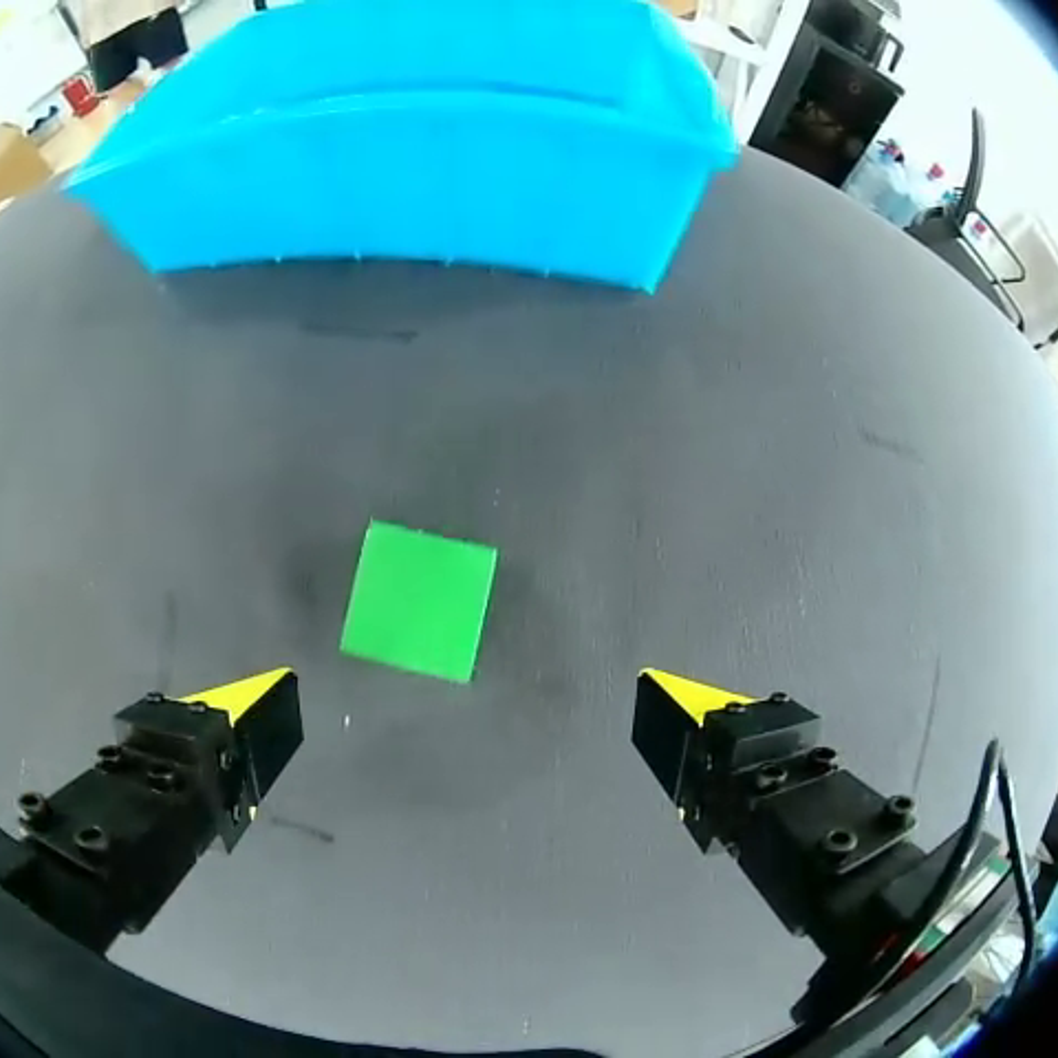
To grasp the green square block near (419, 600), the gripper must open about 1.1in.
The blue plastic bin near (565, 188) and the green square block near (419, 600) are 4.6in apart.
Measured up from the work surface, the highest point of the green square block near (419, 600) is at 1.1in.
